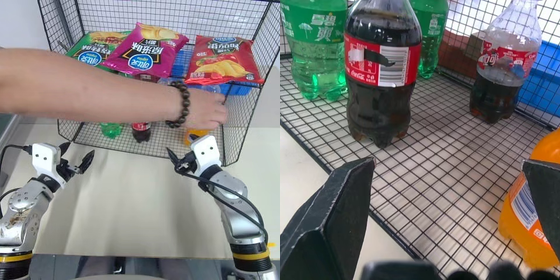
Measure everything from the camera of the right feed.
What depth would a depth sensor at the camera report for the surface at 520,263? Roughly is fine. 17 cm
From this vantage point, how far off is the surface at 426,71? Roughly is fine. 38 cm
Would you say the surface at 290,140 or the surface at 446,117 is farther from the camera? the surface at 446,117
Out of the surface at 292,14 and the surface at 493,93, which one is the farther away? the surface at 493,93
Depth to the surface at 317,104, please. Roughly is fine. 29 cm
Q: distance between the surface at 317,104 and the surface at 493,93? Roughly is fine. 22 cm
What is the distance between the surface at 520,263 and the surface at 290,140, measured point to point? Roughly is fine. 24 cm
